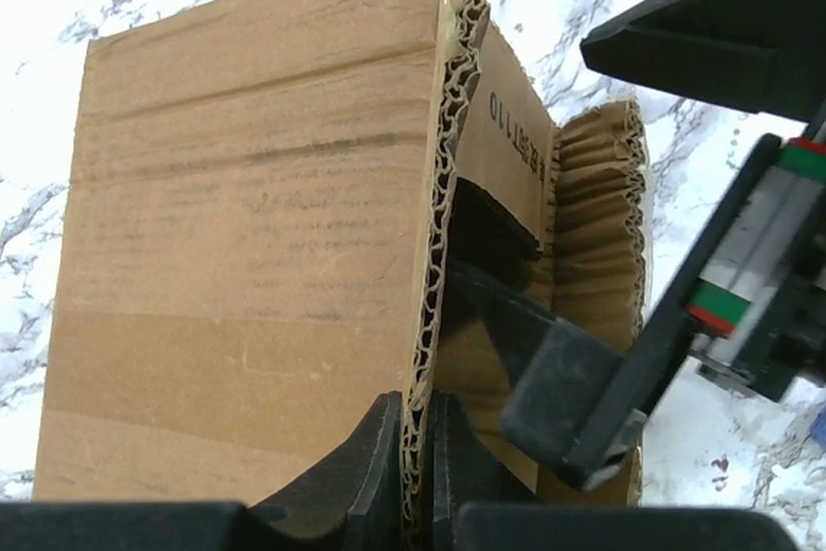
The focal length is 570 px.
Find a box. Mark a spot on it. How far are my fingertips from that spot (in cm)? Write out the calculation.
Where the fingertips would meet: pixel (420, 406), depth: about 14.9 cm
Box: pixel (283, 146), depth: about 19.9 cm
Forward = object depth - fingertip depth = 19.9 - 14.9 = 5.0 cm
Right of the fingertips: about -5.1 cm
Down from the fingertips: about -8.5 cm
Distance = sqrt(forward^2 + right^2 + down^2) = sqrt(5.0^2 + (-5.1)^2 + (-8.5)^2) = 11.1 cm
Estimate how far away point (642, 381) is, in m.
0.134
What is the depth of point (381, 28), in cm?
18.2
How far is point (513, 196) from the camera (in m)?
0.226
